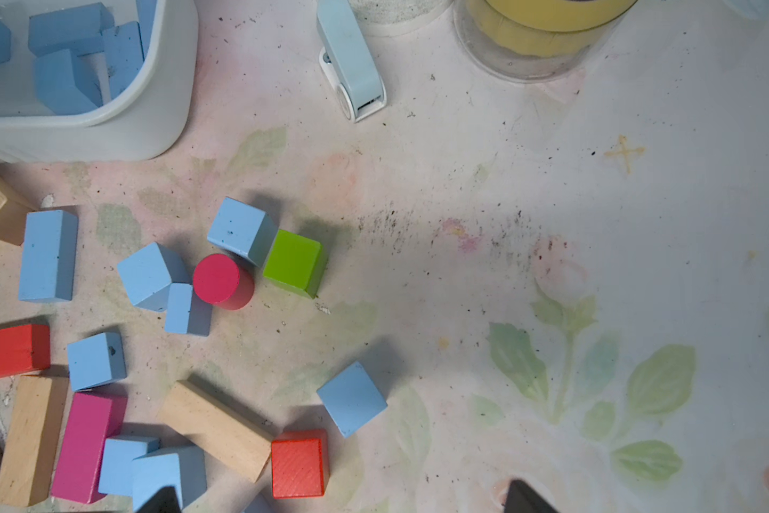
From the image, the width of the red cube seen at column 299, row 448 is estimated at 1.3 inches.
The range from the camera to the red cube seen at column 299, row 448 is 8.1 inches.
